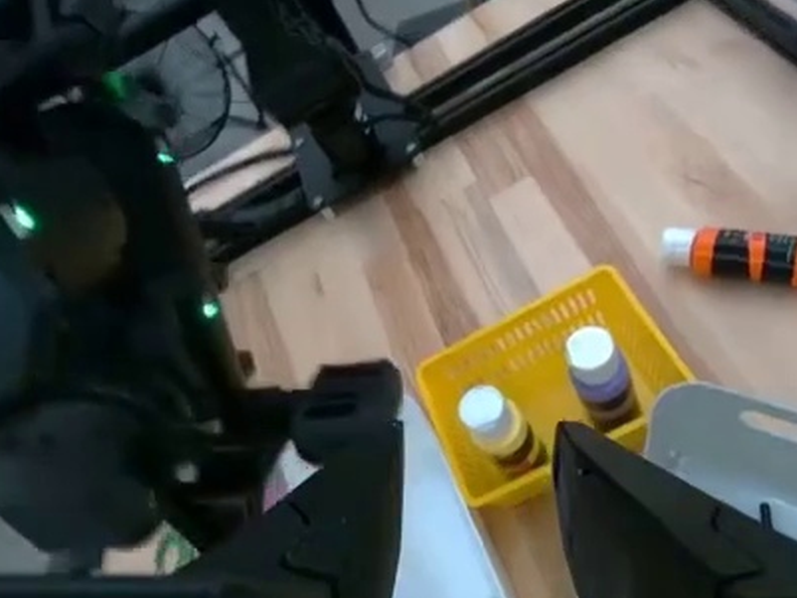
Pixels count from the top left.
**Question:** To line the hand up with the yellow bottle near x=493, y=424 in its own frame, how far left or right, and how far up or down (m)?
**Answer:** Right 0.03 meters, down 0.12 meters.

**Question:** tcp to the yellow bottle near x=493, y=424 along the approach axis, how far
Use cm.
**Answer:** 23 centimeters.

